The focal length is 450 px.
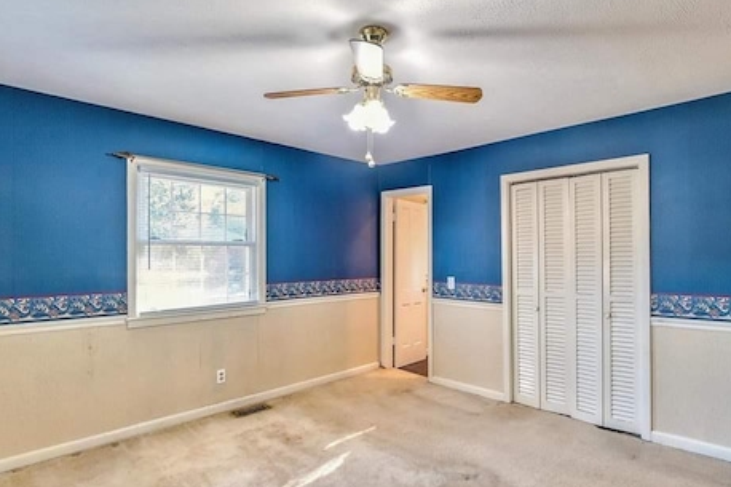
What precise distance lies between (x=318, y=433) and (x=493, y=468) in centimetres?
131

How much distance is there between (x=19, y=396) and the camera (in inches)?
115

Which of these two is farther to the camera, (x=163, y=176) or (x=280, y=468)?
(x=163, y=176)

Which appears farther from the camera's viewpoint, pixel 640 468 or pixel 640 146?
pixel 640 146

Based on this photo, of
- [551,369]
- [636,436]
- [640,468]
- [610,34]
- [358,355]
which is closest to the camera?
[610,34]

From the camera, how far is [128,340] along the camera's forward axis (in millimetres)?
3389

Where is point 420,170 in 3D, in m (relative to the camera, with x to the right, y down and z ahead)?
(0.60, -0.79, 4.83)

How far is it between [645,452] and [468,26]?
9.73 feet

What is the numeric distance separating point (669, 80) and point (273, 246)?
3.33 m

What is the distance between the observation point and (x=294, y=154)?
4480 millimetres

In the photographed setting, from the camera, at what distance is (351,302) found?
4941 mm

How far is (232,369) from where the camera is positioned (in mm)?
3952

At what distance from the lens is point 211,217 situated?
3.89 metres

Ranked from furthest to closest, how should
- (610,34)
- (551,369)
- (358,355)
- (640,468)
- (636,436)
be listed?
(358,355) → (551,369) → (636,436) → (640,468) → (610,34)

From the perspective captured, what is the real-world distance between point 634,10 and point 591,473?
8.43ft

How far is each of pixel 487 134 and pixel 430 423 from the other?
2.50 m

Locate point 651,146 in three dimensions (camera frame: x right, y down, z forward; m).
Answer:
(2.11, -0.71, 3.22)

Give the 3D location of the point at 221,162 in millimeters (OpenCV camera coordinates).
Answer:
(-1242, -701, 3929)

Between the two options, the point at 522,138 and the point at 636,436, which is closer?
the point at 636,436

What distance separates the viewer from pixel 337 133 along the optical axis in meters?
3.93

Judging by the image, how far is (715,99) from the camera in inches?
116

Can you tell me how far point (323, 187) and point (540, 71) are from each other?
262cm

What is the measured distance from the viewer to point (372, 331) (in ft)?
16.9
